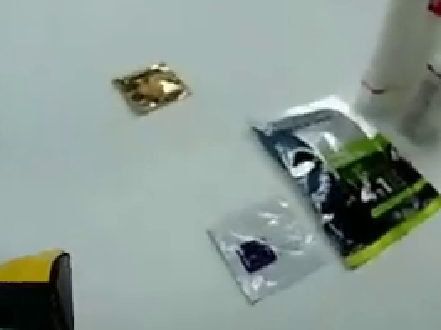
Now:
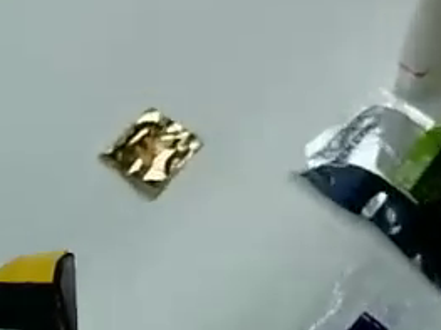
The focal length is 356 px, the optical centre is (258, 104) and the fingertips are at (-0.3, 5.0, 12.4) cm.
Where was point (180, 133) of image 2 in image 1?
[177, 82]
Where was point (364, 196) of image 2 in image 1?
[296, 161]
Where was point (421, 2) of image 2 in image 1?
[383, 30]
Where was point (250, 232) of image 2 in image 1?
[201, 156]
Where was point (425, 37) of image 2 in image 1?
[382, 60]
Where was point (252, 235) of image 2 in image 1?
[201, 158]
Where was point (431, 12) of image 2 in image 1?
[388, 38]
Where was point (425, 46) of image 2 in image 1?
[382, 67]
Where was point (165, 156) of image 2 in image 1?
[159, 93]
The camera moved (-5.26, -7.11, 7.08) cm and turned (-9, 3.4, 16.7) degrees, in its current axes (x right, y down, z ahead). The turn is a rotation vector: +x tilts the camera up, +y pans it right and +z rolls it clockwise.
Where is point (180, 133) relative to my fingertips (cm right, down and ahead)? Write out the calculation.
Match in image 1: (177, 82)
Lens distortion: small
With the camera's turn undone = (177, 82) rotated by (9, -3.4, -16.7) degrees = (142, 53)
Shift in y = 53 - 133 = -80 px
Pixels from centre = 53 - 104 = -51 px
Depth = (focal length × move down - pixels from centre × move ahead) / shift = (356 × (-7.11) - (-51) × 7.08) / (-80) = (-2531.16 - (-361.08)) / (-80) = -2170.08 / (-80) = 27.1 cm
Right of the camera ≈ -6.1 cm
Down from the camera ≈ 2.3 cm
From the fingertips = (right, down, depth) - fingertips = (-6.1, 2.3, 27.1) - (-0.3, 5.0, 12.4) = (-5.8, -2.7, 14.7) cm
Between the fingers? no
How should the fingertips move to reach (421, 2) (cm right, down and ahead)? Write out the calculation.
Match in image 1: (383, 30)
Lens distortion: too large to triangulate
Depth ≈ 22.9 cm
Right of the camera ≈ 11.7 cm
Down from the camera ≈ -7.3 cm
From the fingertips = (right, down, depth) - fingertips = (11.7, -7.3, 22.9) - (-0.3, 5.0, 12.4) = (12.0, -12.3, 10.5) cm
Between the fingers? no
